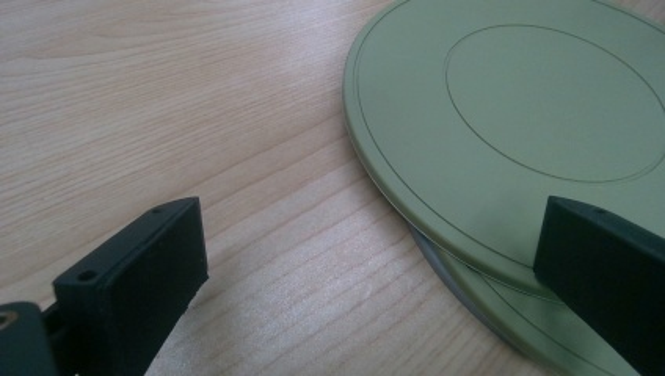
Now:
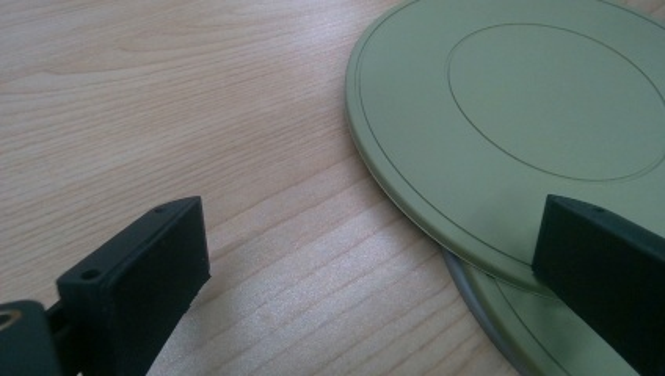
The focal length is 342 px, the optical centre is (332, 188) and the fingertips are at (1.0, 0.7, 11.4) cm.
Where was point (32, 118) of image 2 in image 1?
[13, 98]
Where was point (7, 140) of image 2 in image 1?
out of view
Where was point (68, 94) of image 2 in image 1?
[48, 76]
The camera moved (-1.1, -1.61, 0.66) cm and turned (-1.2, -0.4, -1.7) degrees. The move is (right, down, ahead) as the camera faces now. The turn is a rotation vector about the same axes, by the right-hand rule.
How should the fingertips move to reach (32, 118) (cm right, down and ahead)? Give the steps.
Match in image 1: (13, 98)
Lens distortion: small
With the camera's turn undone = (13, 98) rotated by (1.2, 0.4, 1.7) degrees = (18, 81)
Parallax in y = 81 - 118 = -37 px
Pixels from centre = 81 - 188 = -107 px
Depth = (focal length * move down - pixels from centre * move ahead) / parallax = (342 * (-1.61) - (-107) * 0.66) / (-37) = (-550.62 - (-70.62)) / (-37) = -480 / (-37) = 13.0 cm
Right of the camera ≈ -11.6 cm
Down from the camera ≈ -2.7 cm
From the fingertips = (right, down, depth) - fingertips = (-11.6, -2.7, 13.0) - (1.0, 0.7, 11.4) = (-12.6, -3.4, 1.6) cm
Would closing now pinch that exact spot? no
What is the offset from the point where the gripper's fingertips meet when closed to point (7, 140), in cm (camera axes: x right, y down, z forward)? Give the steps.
Match in image 1: out of view, so can't triangulate
Depth by eye ≈ 12.5 cm
Right of the camera = (x - centre x) * depth / focal length = (7 - 332) * 12.5 / 342 = -11.9 cm
Down from the camera = (y - centre y) * depth / focal length = (140 - 188) * 12.5 / 342 = -1.8 cm
From the fingertips = (right, down, depth) - fingertips = (-11.9, -1.8, 12.5) - (1.0, 0.7, 11.4) = (-12.9, -2.5, 1.1) cm
Would closing now pinch that exact spot? no
